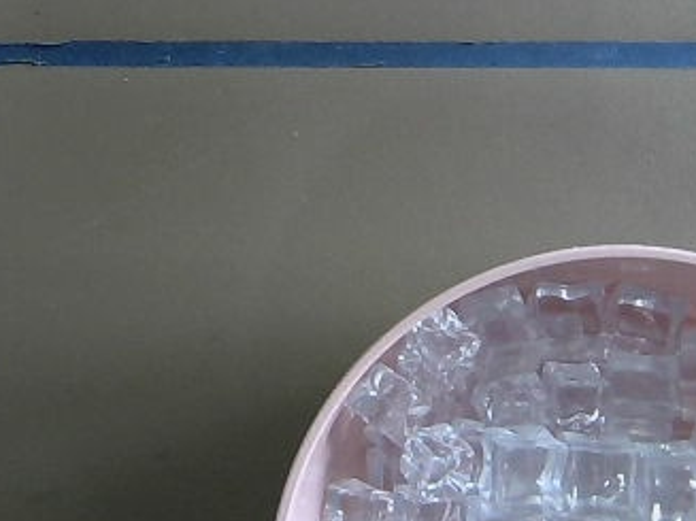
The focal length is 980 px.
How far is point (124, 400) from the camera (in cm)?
38.1
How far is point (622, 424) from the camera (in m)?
0.324
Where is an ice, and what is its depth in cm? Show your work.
Position in the image: (354, 507)
Opposite edges: (322, 512), (390, 512)
Size in pixels = 390 - 322 = 68 px
Physical size ≈ 2.3 cm
Distance from the camera = focal length * physical size / size in pixels = 980 * 2.3 / 68 = 33.1 cm
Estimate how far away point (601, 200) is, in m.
0.375
